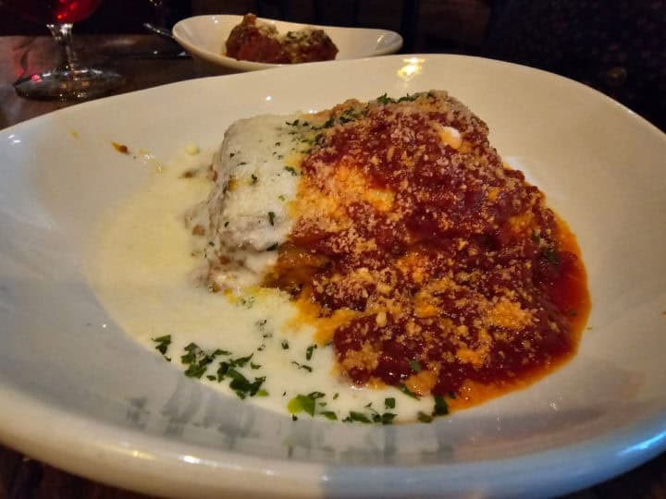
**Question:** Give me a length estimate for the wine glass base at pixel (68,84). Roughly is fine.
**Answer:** approximately 0.07 m

